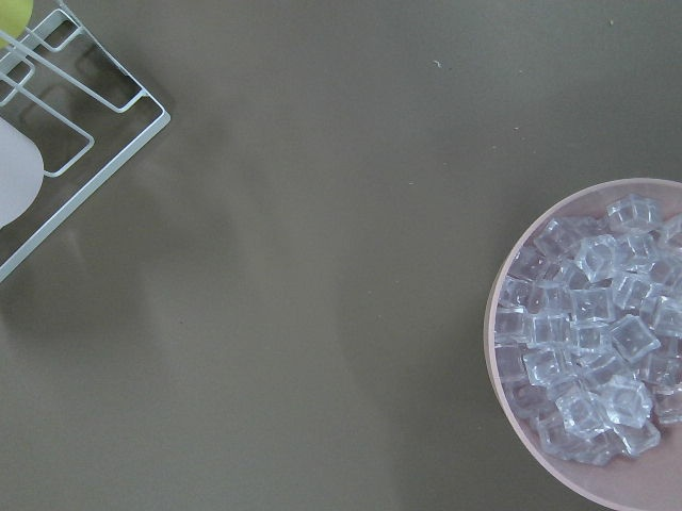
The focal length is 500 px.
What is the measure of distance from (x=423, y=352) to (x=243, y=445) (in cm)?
15.4

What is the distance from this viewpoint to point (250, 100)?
407mm

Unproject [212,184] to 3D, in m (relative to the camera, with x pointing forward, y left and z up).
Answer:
(0.398, 0.104, 0.059)

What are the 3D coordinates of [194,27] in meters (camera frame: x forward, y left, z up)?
(0.414, 0.123, 0.194)

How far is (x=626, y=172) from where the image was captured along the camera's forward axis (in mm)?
404

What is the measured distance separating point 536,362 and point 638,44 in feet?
0.961

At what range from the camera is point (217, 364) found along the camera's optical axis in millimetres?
382

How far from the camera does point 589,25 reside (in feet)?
1.373

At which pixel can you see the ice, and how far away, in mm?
(596,341), 328 mm

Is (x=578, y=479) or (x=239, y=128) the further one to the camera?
(x=239, y=128)

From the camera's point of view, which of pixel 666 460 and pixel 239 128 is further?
pixel 239 128

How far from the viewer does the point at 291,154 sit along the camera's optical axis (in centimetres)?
40.2

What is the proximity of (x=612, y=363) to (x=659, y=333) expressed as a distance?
3.7 centimetres

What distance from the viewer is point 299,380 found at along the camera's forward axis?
0.381m

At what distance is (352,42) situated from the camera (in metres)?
0.414

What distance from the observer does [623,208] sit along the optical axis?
0.321 m

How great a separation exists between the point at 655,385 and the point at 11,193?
43.8cm

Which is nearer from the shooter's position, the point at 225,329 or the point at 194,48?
the point at 225,329
